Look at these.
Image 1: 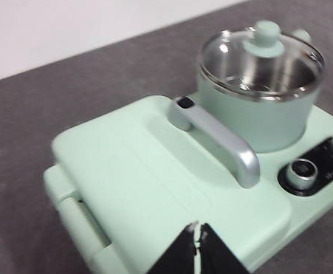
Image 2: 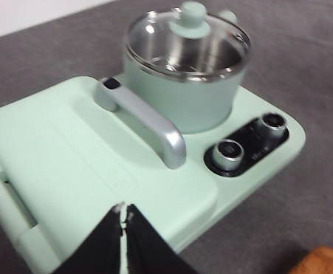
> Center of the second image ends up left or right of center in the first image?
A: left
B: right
B: right
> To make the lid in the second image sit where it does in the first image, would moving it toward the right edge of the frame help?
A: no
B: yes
B: yes
